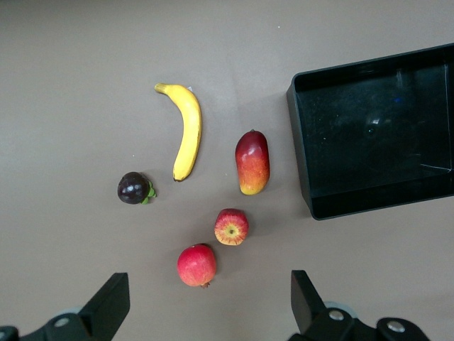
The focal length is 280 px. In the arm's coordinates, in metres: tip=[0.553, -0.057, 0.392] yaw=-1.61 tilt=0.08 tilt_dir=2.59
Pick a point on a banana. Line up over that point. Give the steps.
Banana: pixel (183, 99)
Where the gripper would land: (231, 173)
Error right in the picture ≈ -0.088 m
Error up in the picture ≈ 0.147 m
Picture right, in the arm's axes = (cos(yaw), sin(yaw)) = (cos(-1.61), sin(-1.61)) = (-0.039, -0.999)
Picture up, in the arm's axes = (-sin(yaw), cos(yaw)) = (0.999, -0.039)
Move = error right × picture right + error up × picture up = -0.088 × (-0.039, -0.999) + 0.147 × (0.999, -0.039) = (0.150, 0.082) m
New position = tip + move = (0.553, -0.057) + (0.150, 0.082) = (0.703, 0.025) m
Distance to move = √(0.150² + 0.082²) = 0.171 m
Lined up to begin with (within 0.02 m)? 0.171 ≥ 0.02, so no
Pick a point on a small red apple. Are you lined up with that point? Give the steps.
Small red apple: pixel (232, 225)
Where the gripper would land: (231, 173)
Error right in the picture ≈ 0.001 m
Error up in the picture ≈ -0.088 m
Picture right, in the arm's axes = (cos(yaw), sin(yaw)) = (cos(-1.61), sin(-1.61)) = (-0.039, -0.999)
Picture up, in the arm's axes = (-sin(yaw), cos(yaw)) = (0.999, -0.039)
Move = error right × picture right + error up × picture up = 0.001 × (-0.039, -0.999) + (-0.088) × (0.999, -0.039) = (-0.088, 0.002) m
New position = tip + move = (0.553, -0.057) + (-0.088, 0.002) = (0.465, -0.055) m
Distance to move = √((-0.088)² + 0.002²) = 0.088 m
Lined up (within 0.02 m)? 0.088 ≥ 0.02, so no
